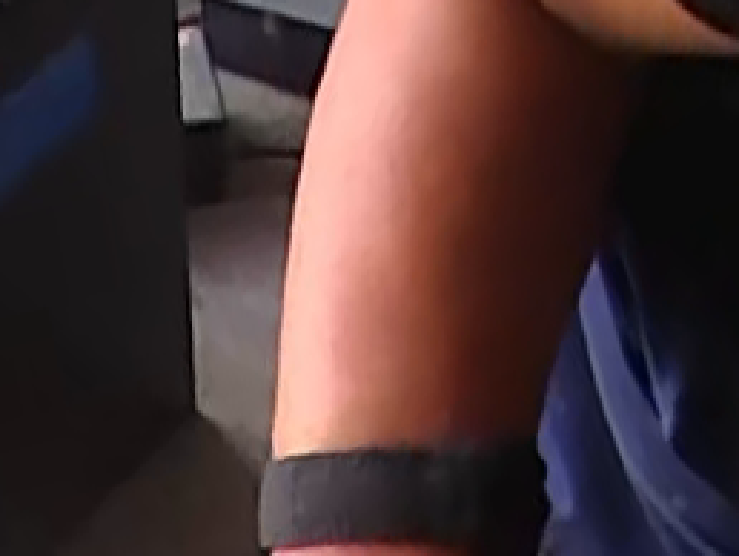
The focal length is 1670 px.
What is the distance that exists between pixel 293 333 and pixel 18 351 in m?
0.369

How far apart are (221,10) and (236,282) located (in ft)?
0.722

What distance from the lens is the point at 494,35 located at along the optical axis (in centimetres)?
40.2

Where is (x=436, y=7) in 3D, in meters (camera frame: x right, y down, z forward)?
(0.016, -0.066, 0.411)

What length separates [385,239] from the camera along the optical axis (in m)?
0.413

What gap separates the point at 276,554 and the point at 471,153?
0.363 feet

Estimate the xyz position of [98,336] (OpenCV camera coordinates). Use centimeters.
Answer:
(-13.3, 2.9, 81.5)

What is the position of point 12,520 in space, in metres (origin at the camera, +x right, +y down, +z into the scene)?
(-0.175, 0.119, 0.812)

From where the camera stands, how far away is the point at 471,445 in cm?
40.4

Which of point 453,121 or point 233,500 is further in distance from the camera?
point 233,500

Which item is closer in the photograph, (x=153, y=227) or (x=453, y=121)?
(x=453, y=121)

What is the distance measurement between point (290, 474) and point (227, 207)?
0.588 metres

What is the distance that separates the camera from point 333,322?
1.371 ft

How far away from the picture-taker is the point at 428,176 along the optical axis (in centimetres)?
40.8

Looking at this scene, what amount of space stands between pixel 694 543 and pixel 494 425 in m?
0.178

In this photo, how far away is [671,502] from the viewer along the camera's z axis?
1.820 ft

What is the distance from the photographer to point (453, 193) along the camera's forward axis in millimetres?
407

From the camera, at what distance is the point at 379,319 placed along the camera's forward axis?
412 millimetres

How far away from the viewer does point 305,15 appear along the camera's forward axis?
1098 mm

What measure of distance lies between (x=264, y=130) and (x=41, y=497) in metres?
0.312
